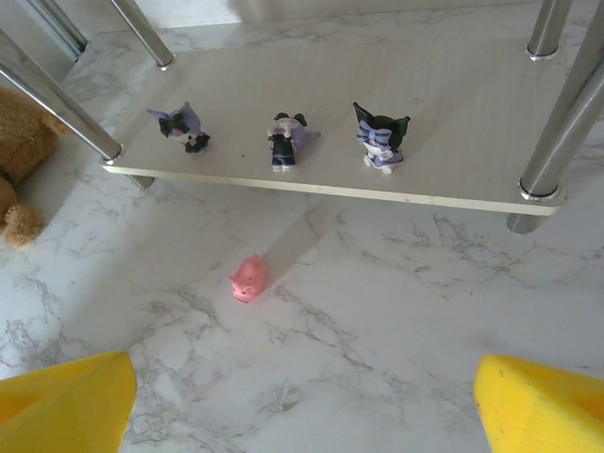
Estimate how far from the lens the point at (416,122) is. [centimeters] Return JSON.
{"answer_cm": 36.1}
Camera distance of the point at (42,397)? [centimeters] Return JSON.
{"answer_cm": 6.8}
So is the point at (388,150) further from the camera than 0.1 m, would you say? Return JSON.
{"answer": true}
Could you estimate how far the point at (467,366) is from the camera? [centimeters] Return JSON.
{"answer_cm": 31.5}
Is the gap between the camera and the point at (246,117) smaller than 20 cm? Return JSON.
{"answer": false}
